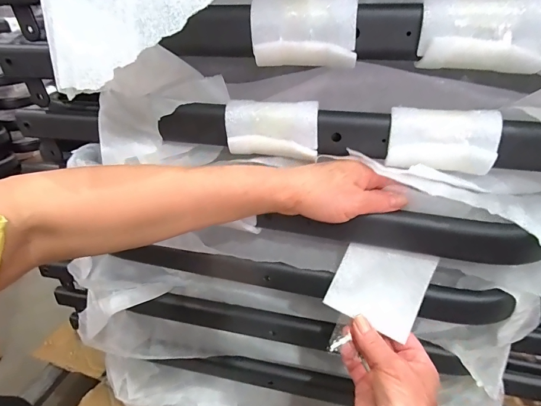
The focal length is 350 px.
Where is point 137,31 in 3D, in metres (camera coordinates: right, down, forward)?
(-0.073, -0.093, 0.192)

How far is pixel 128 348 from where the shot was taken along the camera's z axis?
1.551 ft

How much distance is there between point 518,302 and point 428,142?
0.608ft

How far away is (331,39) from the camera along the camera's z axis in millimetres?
269

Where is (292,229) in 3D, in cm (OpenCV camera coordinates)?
(2.2, 2.6, 35.1)

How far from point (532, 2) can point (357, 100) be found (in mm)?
143

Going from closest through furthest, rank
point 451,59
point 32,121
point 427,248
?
point 451,59 → point 427,248 → point 32,121

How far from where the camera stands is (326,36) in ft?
0.88

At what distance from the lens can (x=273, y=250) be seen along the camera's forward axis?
391 millimetres

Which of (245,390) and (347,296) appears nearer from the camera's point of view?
(347,296)

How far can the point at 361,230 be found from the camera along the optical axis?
32.7cm

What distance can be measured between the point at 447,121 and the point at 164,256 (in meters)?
0.33

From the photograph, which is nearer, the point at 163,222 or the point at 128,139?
the point at 163,222

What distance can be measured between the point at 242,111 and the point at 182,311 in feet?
0.90

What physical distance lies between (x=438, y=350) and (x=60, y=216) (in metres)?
0.39

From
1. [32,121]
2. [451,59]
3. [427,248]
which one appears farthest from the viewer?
[32,121]

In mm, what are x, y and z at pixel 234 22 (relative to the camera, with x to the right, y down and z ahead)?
(-29, -145, 284)

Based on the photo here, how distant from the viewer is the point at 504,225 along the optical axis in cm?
29.4

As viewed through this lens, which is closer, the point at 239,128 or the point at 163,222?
the point at 163,222

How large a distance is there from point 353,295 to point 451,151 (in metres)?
0.16

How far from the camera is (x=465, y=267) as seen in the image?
35.0 centimetres

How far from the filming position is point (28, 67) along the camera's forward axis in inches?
17.22

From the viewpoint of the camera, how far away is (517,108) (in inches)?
10.57
